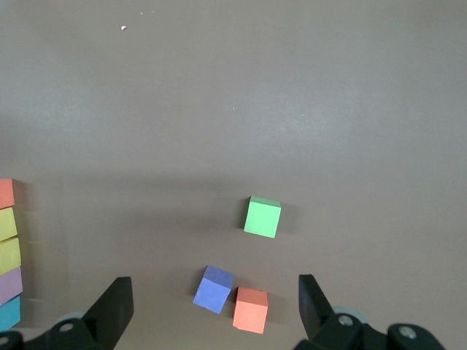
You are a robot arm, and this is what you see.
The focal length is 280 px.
<question>Grasp planning: width of the orange block @ (250,313)?
[A] 0.06 m
[B] 0.13 m
[C] 0.28 m</question>
<answer>A</answer>
<question>What's the 3D distance the green cube @ (263,215) to the purple-blue cube @ (214,288)?
[A] 0.27 m
[B] 0.17 m</question>
<answer>B</answer>
<question>Judging by the image, how wide do you think the purple-blue cube @ (214,288) is?
[A] 0.06 m
[B] 0.27 m
[C] 0.13 m</question>
<answer>A</answer>
<question>camera to the purple-blue cube @ (214,288) distance pls
[A] 0.55 m
[B] 0.18 m
[C] 0.31 m</question>
<answer>A</answer>
